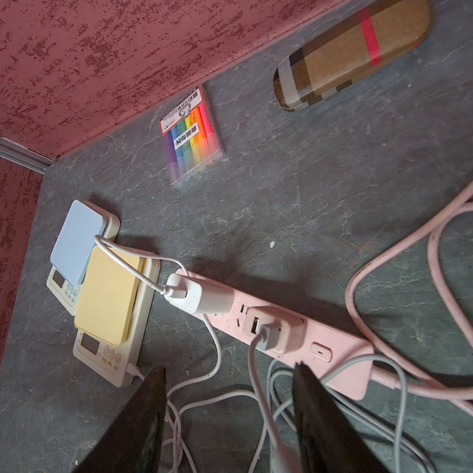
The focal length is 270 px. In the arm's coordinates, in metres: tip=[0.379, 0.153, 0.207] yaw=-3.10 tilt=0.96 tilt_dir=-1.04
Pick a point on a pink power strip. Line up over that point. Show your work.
Pink power strip: at (334, 347)
Going straight down, the gripper lands at: (335, 355)
Gap right in the picture ≈ -0.001 m
Gap up in the picture ≈ 0.006 m
Picture right, in the arm's axes = (cos(yaw), sin(yaw)) = (cos(-3.10), sin(-3.10)) = (-0.999, -0.042)
Picture up, in the arm's axes = (-sin(yaw), cos(yaw)) = (0.042, -0.999)
Move = gap right × picture right + gap up × picture up = -0.001 × (-0.999, -0.042) + 0.006 × (0.042, -0.999) = (0.001, -0.006) m
Target = tip + move = (0.379, 0.153) + (0.001, -0.006) = (0.380, 0.147) m
Length of the move = √(0.001² + (-0.006)²) = 0.006 m
Lined up before the move (within 0.02 m)? 0.006 < 0.02, so yes
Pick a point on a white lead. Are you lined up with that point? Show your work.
White lead: at (135, 371)
Going straight down, the gripper lands at: (335, 355)
Gap right in the picture ≈ -0.260 m
Gap up in the picture ≈ -0.029 m
Picture right, in the arm's axes = (cos(yaw), sin(yaw)) = (cos(-3.10), sin(-3.10)) = (-0.999, -0.042)
Picture up, in the arm's axes = (-sin(yaw), cos(yaw)) = (0.042, -0.999)
Move = gap right × picture right + gap up × picture up = -0.260 × (-0.999, -0.042) + (-0.029) × (0.042, -0.999) = (0.259, 0.040) m
Target = tip + move = (0.379, 0.153) + (0.259, 0.040) = (0.638, 0.193) m
Length of the move = √(0.259² + 0.040²) = 0.262 m
Lined up (within 0.02 m)? 0.262 ≥ 0.02, so no
